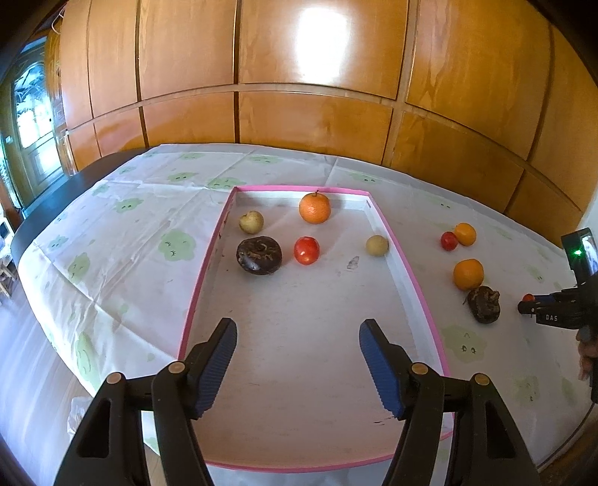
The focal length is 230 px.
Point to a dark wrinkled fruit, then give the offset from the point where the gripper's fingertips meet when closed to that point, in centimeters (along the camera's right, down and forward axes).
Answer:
[259, 255], offset (-3.3, -3.9, 7.0)

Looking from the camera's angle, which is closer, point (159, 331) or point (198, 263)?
point (159, 331)

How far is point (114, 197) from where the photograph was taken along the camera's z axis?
33.5cm

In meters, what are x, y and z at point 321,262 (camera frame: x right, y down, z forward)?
(0.025, 0.002, 0.236)

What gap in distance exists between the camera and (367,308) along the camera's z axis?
0.200 m

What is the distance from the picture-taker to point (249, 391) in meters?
0.143

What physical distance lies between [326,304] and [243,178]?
272mm

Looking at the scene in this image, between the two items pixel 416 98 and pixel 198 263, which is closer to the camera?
pixel 198 263

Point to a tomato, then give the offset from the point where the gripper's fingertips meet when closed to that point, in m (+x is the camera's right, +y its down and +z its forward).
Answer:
[307, 250], offset (0.009, -0.045, 0.088)

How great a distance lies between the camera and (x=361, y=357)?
167mm

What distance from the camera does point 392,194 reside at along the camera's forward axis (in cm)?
37.2

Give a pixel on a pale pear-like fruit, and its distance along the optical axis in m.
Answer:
[251,221], 0.244 m

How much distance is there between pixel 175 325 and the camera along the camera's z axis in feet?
0.577

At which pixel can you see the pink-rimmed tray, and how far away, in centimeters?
(311, 324), 18.6 centimeters

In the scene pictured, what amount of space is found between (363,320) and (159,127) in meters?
0.767

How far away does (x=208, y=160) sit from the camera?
43.3 cm

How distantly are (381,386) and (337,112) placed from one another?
1.703ft

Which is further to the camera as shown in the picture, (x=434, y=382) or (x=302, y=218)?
(x=302, y=218)

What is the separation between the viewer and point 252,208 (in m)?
0.297

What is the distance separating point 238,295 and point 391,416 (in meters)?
0.163

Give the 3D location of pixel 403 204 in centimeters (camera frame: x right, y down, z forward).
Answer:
(17.9, -9.5, 35.1)
